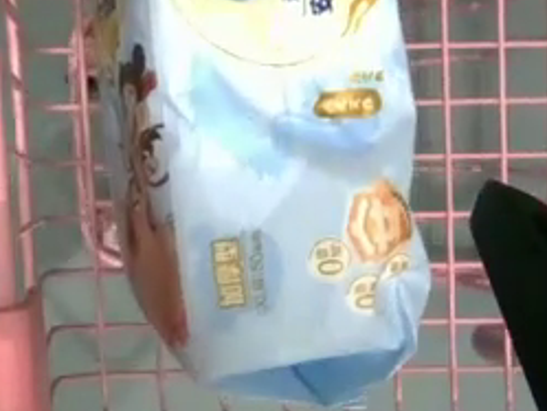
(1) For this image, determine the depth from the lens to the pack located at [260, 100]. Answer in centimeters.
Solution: 19.4 centimeters
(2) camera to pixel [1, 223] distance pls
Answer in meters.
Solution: 0.169 meters
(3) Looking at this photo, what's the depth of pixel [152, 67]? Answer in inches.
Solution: 7.6 inches
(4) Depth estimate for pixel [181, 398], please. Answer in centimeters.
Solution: 87.5 centimeters
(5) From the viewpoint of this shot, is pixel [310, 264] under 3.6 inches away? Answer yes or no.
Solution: No
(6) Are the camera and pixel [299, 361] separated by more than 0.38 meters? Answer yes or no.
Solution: No
